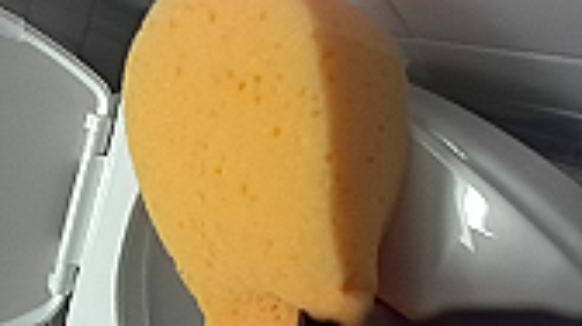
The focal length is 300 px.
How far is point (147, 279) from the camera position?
35.0 cm

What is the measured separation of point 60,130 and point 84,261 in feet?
0.479

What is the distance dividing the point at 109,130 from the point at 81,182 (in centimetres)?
6.4

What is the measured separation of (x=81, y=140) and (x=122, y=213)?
10.2 cm

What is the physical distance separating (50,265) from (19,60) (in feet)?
0.726

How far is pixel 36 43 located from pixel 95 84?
59 mm

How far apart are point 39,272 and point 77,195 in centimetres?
10.0

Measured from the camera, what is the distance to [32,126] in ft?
1.019

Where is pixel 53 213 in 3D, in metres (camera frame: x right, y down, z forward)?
(-0.257, 0.053, 0.337)

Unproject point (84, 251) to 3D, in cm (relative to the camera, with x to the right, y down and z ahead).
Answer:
(-21.7, 9.4, 33.1)

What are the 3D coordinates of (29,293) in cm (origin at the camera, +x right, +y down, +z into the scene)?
(-28.3, 14.2, 33.6)

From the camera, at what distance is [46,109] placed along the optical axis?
0.314 metres

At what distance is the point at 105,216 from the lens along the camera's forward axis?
322mm

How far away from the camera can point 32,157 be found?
316mm

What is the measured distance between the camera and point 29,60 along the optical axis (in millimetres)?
295

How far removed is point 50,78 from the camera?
1.011 ft

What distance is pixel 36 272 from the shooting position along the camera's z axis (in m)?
0.337

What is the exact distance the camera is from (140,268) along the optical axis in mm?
341
